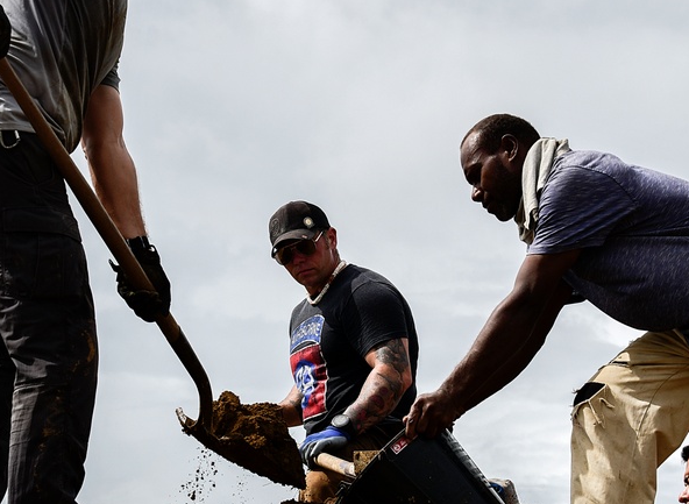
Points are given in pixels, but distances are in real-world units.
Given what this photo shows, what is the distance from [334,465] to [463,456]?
649 mm

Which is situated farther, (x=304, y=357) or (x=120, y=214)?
(x=304, y=357)

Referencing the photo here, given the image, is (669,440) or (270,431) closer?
(669,440)

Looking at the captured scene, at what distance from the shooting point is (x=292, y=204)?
4949 mm

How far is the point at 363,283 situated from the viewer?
15.2 feet

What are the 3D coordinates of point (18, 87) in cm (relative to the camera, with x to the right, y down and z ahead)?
(-90, -45, 307)

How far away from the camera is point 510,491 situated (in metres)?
4.08

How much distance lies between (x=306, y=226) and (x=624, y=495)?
1914 millimetres

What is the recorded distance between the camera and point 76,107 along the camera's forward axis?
3.43 metres

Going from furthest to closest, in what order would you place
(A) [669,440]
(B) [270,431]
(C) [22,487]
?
1. (B) [270,431]
2. (A) [669,440]
3. (C) [22,487]

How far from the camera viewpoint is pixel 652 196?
11.9ft

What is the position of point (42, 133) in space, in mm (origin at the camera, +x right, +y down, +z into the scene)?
(-850, -333, 3140)

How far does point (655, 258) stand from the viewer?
357 cm

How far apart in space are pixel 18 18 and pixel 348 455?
6.57 ft

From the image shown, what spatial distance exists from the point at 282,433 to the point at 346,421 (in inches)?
15.6

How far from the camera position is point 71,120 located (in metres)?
3.39

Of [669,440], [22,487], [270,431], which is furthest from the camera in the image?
[270,431]

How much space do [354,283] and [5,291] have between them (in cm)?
183

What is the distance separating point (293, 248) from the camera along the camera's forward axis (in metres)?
4.80

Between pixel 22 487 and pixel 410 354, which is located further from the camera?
pixel 410 354

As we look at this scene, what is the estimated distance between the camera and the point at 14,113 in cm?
317

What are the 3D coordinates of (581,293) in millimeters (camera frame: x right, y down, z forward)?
(818, 145, 3789)

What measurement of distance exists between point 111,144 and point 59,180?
493 millimetres
